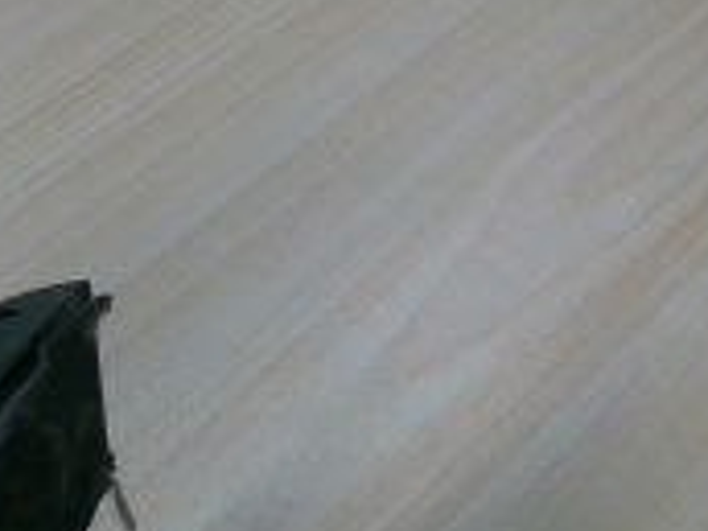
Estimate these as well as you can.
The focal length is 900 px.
1. Distance of point (705, 150) from camera < 9.5 inches? Answer yes or no.
Yes
2. Depth to point (142, 384), please.
5.6 inches
3. What's the z-distance of point (450, 438) from the camera?
5.4 inches
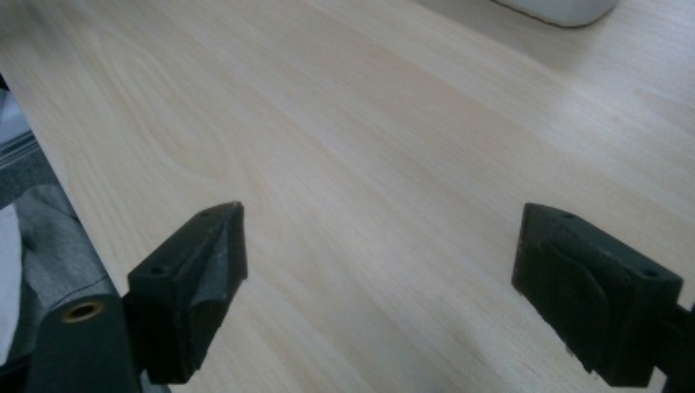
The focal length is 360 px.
4. Distance of point (666, 90) from camera < 3 inches? Answer yes or no.
No
5. Depth to point (663, 164), please.
6.5 inches
6. What's the z-distance of point (440, 187) from the camera?
6.5 inches
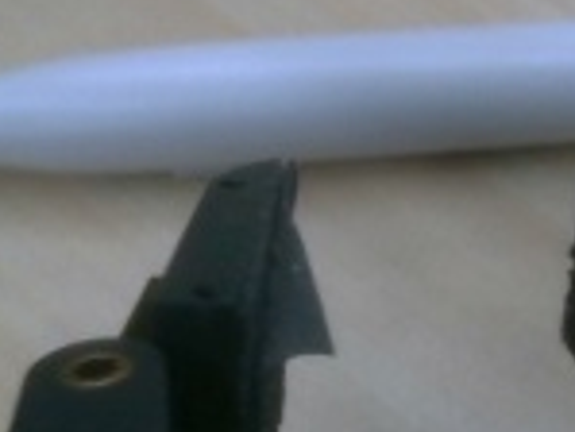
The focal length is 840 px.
7. Distance of point (268, 90) from camera < 8 inches? Answer yes or no.
Yes
8. Depth to point (82, 144), please.
6.4 inches
9. What's the z-distance of point (86, 106) from the camera?
6.3 inches
